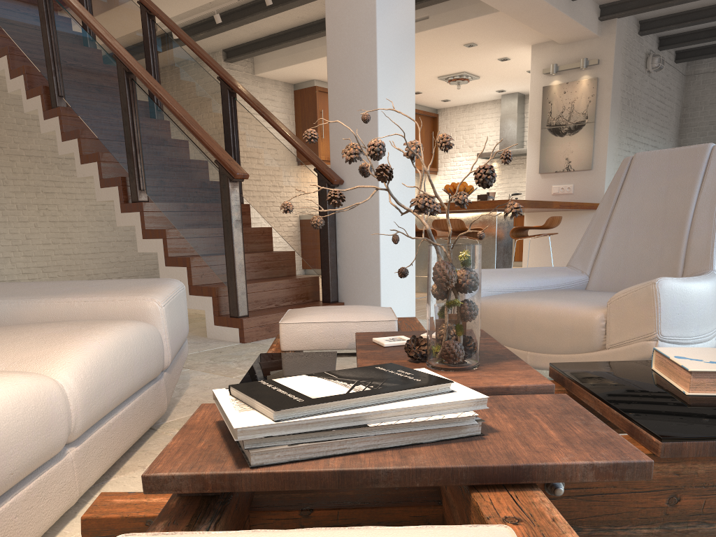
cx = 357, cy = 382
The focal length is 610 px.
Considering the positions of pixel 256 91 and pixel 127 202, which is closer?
pixel 127 202

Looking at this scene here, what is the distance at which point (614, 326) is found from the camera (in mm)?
1966

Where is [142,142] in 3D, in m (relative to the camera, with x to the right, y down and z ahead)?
(-1.51, -1.67, 4.26)

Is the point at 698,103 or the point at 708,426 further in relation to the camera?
the point at 698,103

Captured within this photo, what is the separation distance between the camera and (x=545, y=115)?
745cm

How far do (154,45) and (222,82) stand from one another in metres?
1.02

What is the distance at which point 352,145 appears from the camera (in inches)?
54.8

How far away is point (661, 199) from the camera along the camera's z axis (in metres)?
2.53

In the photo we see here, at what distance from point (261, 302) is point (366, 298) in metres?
0.77

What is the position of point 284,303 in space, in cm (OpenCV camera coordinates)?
(-54, -58, 449)

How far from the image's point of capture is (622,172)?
2710 millimetres

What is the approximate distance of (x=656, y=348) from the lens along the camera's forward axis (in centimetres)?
149

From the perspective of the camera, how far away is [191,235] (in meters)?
4.12

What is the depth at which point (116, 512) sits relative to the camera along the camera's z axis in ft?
3.61

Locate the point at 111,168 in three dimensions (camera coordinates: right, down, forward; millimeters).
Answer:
(-1869, -1617, 4623)

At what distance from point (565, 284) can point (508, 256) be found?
368 cm

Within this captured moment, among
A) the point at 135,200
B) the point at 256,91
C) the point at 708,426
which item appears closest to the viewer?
the point at 708,426

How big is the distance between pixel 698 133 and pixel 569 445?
1051 cm

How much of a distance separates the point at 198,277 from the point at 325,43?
5.01m

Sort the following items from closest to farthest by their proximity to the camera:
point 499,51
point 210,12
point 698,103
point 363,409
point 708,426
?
point 363,409, point 708,426, point 210,12, point 499,51, point 698,103

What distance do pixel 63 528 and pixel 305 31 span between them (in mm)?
7294

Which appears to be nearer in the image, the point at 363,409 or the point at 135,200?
the point at 363,409

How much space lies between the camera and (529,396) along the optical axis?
1.16 m
